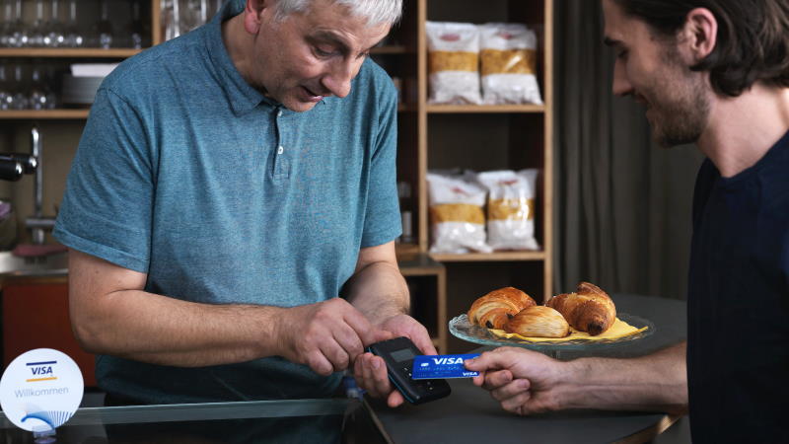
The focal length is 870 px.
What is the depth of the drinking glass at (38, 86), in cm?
321.5
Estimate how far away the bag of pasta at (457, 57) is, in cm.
322.3
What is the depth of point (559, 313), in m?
1.330
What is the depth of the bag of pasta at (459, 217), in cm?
326.0
